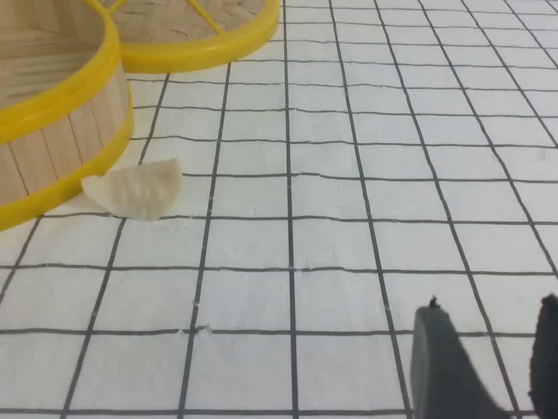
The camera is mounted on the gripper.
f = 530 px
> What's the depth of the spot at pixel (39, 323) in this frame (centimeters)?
Roughly 25.4cm
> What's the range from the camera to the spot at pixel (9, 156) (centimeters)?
Roughly 28.0cm
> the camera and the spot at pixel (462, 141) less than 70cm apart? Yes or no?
Yes
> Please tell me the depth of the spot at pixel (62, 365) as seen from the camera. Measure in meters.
Roughly 0.238m
